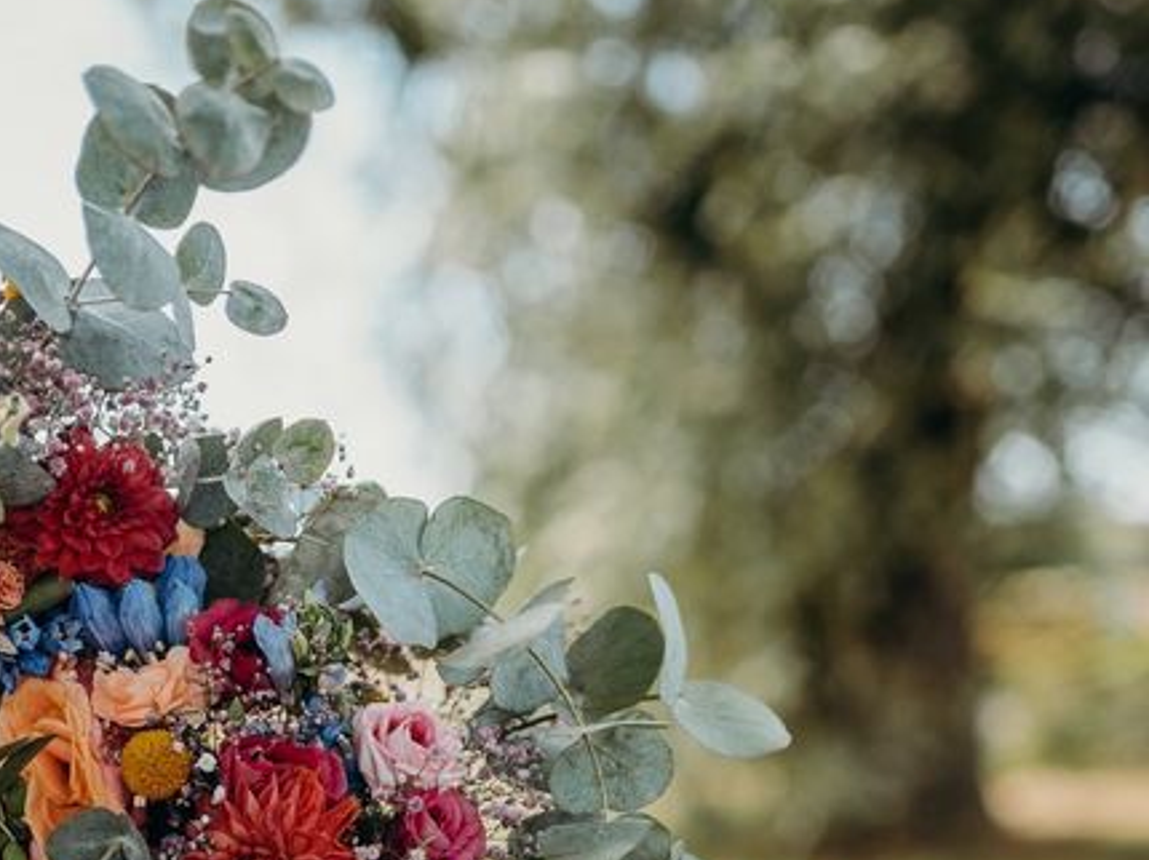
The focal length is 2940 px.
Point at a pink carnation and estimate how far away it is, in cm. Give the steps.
Location: (404, 749)
Endpoints: (354, 733), (463, 767)
Apparent size = sqrt((463 - 354)**2 + (767 - 733)**2) = 114 px
Actual size ~ 4.2 cm
Depth = focal length * actual size / apparent size = 2940 * 4.2 / 114 = 108.3 cm
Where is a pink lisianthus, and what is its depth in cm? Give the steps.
Location: (279, 757)
Endpoints: (223, 754), (346, 770)
Apparent size = sqrt((346 - 223)**2 + (770 - 754)**2) = 124 px
Actual size ~ 4.5 cm
Depth = focal length * actual size / apparent size = 2940 * 4.5 / 124 = 106.7 cm
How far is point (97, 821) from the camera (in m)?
1.048
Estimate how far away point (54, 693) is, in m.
1.071
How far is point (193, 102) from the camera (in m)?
0.987
